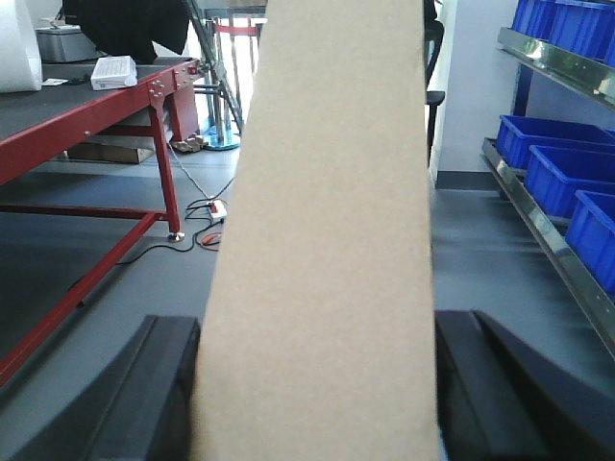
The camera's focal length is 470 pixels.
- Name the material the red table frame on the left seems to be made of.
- painted metal
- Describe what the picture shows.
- A large, plain tan object stands upright close to the camera between dark gripper fingers, in a workspace with a red-framed table on the left and blue bins on the right.
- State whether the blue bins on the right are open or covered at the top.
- open
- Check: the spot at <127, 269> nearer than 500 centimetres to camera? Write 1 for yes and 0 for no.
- 1
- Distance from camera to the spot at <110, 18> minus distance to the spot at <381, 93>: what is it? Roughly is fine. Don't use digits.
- Two hundred four centimetres.
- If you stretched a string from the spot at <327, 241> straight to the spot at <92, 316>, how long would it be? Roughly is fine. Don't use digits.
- One hundred ninety-five centimetres.
